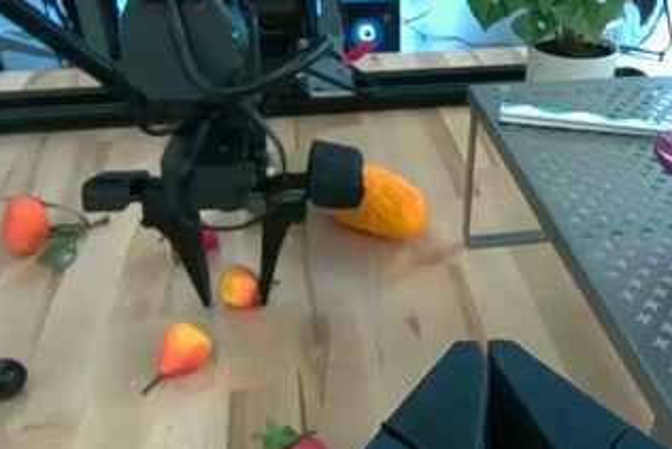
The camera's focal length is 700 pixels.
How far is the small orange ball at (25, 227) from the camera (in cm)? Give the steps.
True size ≈ 4.6 cm
Endpoints: (25, 196), (25, 254)
Size in pixels = 254 - 196 = 58 px
Distance = focal length * true size / size in pixels = 700 * 4.6 / 58 = 55.5 cm
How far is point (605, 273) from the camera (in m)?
0.323
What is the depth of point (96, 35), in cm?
166.4
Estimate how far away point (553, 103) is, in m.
0.464
